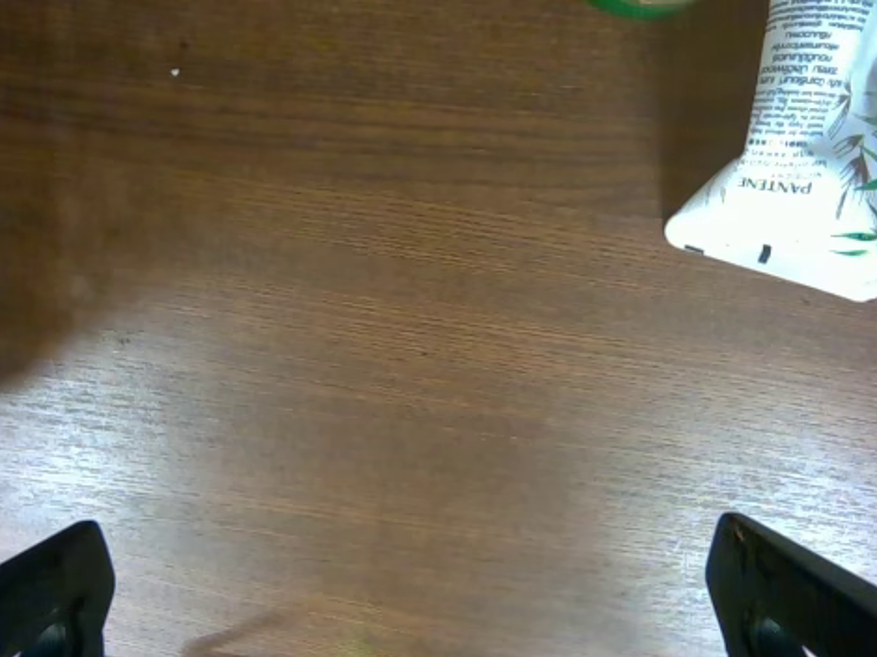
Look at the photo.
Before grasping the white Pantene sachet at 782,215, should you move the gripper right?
yes
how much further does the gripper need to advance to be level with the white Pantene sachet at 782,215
about 0.131 m
